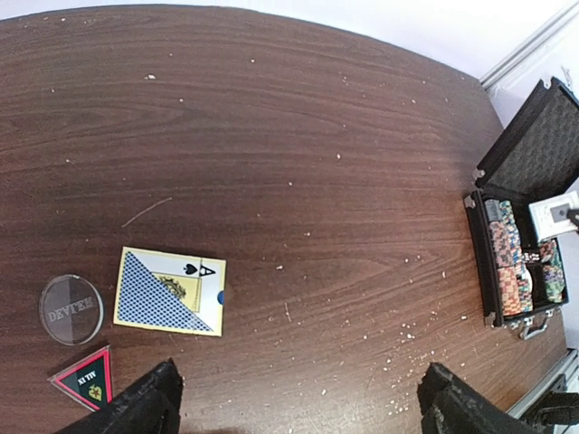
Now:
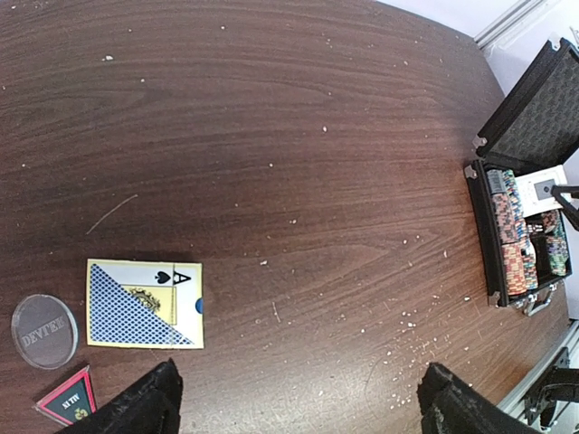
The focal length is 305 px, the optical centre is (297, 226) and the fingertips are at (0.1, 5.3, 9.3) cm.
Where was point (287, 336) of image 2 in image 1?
[296, 335]
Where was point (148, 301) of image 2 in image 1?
[175, 289]
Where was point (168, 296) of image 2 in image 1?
[194, 286]
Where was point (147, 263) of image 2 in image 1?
[177, 255]
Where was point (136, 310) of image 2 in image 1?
[163, 296]
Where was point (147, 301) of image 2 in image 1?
[174, 289]
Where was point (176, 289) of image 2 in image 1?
[202, 281]
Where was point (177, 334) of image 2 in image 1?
[199, 320]
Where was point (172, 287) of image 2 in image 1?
[198, 279]
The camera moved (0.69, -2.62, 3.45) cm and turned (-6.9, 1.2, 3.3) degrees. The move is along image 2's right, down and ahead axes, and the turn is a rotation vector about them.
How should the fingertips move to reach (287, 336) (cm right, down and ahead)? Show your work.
Match in image 1: (296, 335)
Lens distortion: small
Corrected for the turn = (296, 335) rotated by (6.9, -1.2, -3.3) degrees = (295, 295)
Parallax in y = 295 - 336 = -41 px
Pixels from centre = 295 - 226 = 69 px
Depth = (focal length · move down - pixels from centre · move ahead) / parallax = (305 · (-2.62) - 69 · 3.45) / (-41) = (-799.1 - 238.05) / (-41) = -1037.15 / (-41) = 25.3 cm
Right of the camera ≈ -0.9 cm
Down from the camera ≈ 9.6 cm
From the fingertips = (right, down, depth) - fingertips = (-0.9, 9.6, 25.3) - (0.1, 5.3, 9.3) = (-1.0, 4.3, 16.0) cm
Between the fingers? no
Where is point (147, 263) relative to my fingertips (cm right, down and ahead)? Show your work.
Match in image 1: (177, 255)
Lens distortion: significant, but it mostly cancels in the depth
Corrected for the turn = (177, 255) rotated by (6.9, -1.2, -3.3) degrees = (171, 225)
Parallax in y = 225 - 263 = -38 px
Pixels from centre = 225 - 226 = -1 px
Depth = (focal length · move down - pixels from centre · move ahead) / parallax = (305 · (-2.62) - (-1) · 3.45) / (-38) = (-799.1 - (-3.45)) / (-38) = -795.65 / (-38) = 20.9 cm
Right of the camera ≈ -11.3 cm
Down from the camera ≈ 2.8 cm
From the fingertips = (right, down, depth) - fingertips = (-11.3, 2.8, 20.9) - (0.1, 5.3, 9.3) = (-11.4, -2.5, 11.6) cm
Between the fingers? no
